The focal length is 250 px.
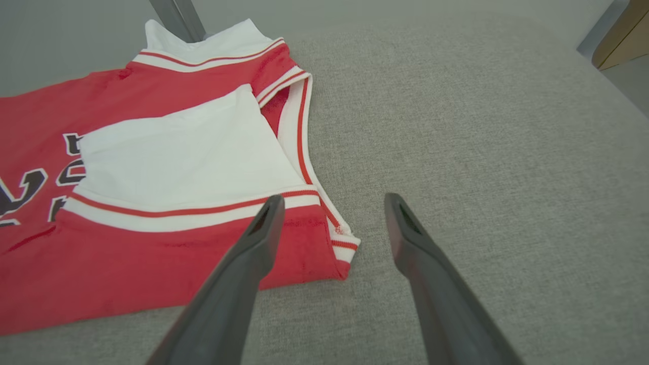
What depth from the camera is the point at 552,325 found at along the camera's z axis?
12.6cm

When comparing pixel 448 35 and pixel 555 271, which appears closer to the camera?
pixel 555 271

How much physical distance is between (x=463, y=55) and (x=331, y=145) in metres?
0.171

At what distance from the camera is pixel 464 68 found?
23.0 centimetres

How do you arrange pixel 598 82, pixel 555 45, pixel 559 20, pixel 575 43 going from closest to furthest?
1. pixel 598 82
2. pixel 555 45
3. pixel 559 20
4. pixel 575 43

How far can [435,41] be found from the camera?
254 mm

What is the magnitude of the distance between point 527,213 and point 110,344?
0.255 meters

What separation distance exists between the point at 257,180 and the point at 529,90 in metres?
0.242

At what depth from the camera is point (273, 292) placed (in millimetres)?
139

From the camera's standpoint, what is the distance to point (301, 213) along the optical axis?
14.5 cm

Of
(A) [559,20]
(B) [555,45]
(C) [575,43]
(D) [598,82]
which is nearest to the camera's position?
(D) [598,82]

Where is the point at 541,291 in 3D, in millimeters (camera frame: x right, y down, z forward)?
(120, 61, 134)

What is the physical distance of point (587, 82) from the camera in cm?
22.2

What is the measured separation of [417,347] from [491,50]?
274mm

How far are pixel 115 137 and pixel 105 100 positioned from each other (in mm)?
80

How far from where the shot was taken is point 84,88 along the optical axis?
24.1cm

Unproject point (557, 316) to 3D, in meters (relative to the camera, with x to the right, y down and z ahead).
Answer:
(0.125, 0.073, 0.128)

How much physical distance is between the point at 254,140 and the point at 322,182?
2.22 inches

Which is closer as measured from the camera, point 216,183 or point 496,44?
point 216,183

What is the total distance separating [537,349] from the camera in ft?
0.399

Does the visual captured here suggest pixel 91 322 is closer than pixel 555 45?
Yes

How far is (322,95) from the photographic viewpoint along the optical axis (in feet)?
0.704

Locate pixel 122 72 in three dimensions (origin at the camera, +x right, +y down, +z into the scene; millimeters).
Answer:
(-203, -111, 245)
